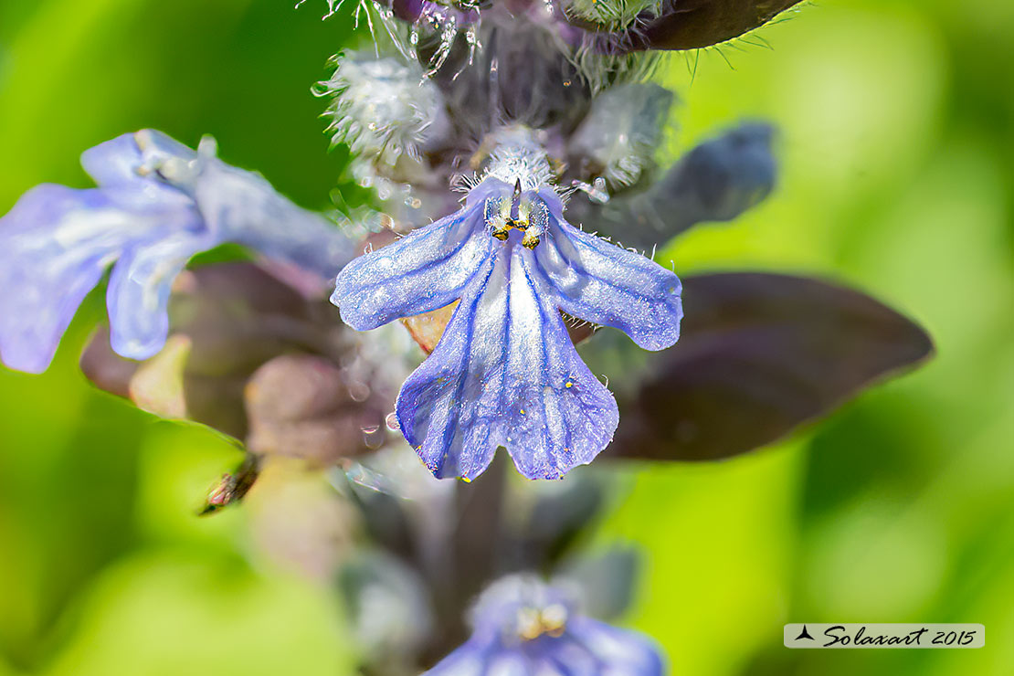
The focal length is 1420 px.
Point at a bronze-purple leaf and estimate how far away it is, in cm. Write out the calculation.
Location: (757, 364)
Opposite edges: (620, 413), (901, 315)
Size in the image = √((901 - 620)² + (413 - 315)²) = 298 px
Real size ≈ 1.2 cm
Distance = focal length × real size / size in the image = 1420 × 1.2 / 298 = 5.7 cm
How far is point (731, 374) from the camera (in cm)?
5.8
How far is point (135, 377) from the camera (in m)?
0.05
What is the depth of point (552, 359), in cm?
4.2
